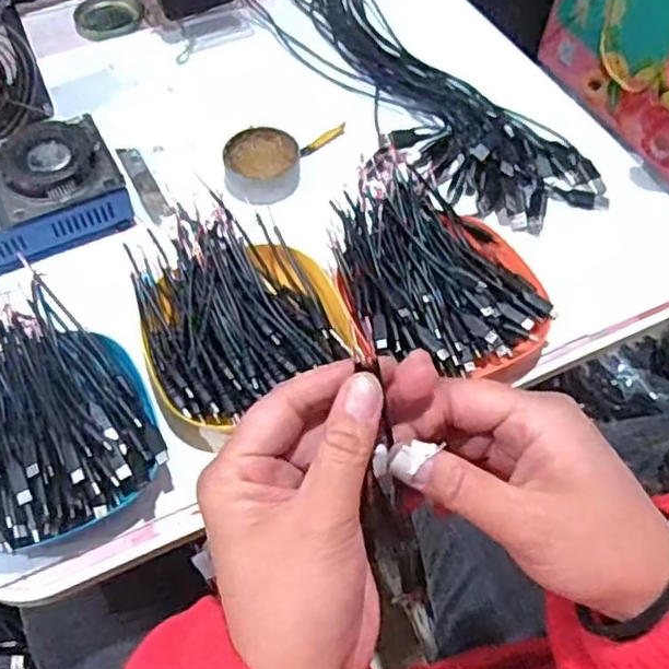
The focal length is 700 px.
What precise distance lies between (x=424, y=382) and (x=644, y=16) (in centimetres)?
85.6

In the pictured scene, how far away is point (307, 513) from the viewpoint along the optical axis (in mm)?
251

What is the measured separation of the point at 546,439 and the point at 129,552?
280 mm

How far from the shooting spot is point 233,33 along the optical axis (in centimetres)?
70.5

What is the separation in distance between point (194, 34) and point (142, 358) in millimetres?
392

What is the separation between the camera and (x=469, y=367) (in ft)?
1.592

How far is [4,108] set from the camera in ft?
1.966

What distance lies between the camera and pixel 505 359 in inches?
19.55

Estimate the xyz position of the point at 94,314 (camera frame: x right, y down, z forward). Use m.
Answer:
(-0.165, -0.014, 0.479)

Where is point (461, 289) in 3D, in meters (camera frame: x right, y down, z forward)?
(0.089, -0.032, 0.497)

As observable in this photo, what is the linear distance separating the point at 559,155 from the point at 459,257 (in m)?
0.165

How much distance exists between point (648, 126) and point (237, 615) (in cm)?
96.7

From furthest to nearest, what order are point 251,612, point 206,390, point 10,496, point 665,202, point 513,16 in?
point 513,16 → point 665,202 → point 206,390 → point 10,496 → point 251,612

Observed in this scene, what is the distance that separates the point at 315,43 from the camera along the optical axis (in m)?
0.699

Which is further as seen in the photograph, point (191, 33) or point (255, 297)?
point (191, 33)

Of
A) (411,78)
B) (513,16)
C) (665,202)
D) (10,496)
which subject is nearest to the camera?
(10,496)

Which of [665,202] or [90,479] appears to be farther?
[665,202]

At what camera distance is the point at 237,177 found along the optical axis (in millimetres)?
581

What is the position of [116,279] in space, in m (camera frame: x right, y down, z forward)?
(-0.155, -0.039, 0.497)

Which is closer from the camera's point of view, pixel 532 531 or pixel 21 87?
pixel 532 531

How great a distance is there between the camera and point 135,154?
2.021ft

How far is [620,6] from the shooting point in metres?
0.961

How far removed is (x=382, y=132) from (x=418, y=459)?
1.334 ft
